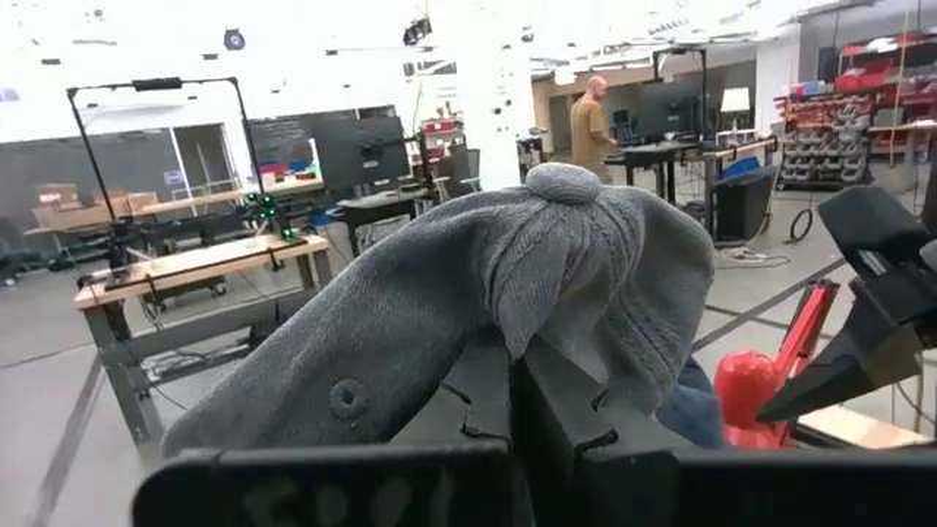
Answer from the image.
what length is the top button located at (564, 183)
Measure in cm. 1.8 cm
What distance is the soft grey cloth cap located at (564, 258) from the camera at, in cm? 10.6 cm
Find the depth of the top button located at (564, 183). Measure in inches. 4.4 in
